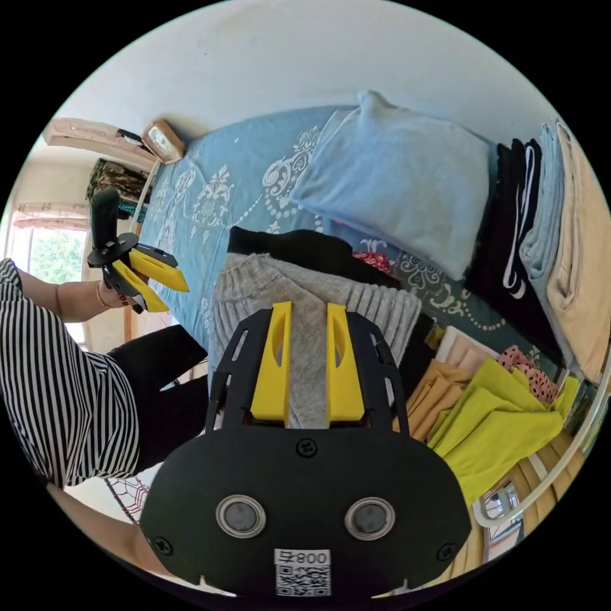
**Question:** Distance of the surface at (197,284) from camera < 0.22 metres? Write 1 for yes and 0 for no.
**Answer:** 0

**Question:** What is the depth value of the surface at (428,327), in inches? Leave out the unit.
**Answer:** 7.7

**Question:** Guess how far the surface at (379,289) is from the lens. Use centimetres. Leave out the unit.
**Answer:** 15.8

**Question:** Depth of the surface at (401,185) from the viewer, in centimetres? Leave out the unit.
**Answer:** 16.8

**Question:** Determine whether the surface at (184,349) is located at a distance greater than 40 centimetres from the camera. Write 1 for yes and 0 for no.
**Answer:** 1

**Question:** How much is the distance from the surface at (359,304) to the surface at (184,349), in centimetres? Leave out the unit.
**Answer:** 65.7

